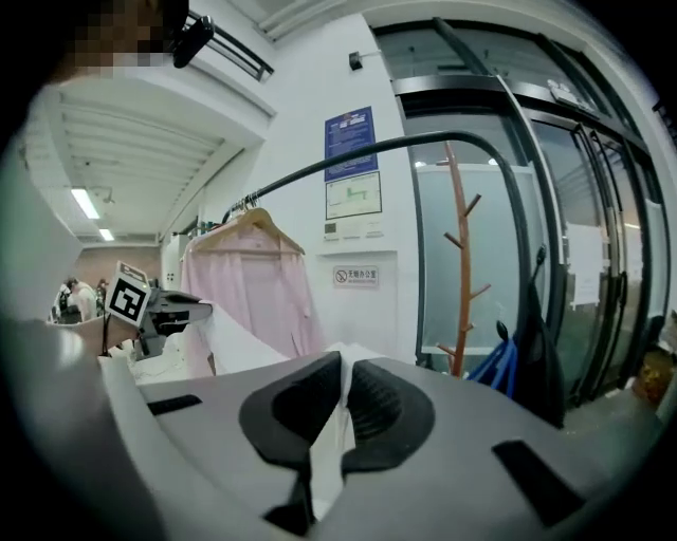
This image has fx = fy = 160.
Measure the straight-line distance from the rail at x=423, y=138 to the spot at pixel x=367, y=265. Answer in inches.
~23.2 inches.
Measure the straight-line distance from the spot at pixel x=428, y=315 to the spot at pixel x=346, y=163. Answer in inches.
~41.1 inches.
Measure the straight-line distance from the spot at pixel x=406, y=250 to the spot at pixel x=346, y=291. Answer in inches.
~14.7 inches.
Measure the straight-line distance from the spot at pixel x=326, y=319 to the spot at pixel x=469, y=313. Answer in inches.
~28.4 inches.
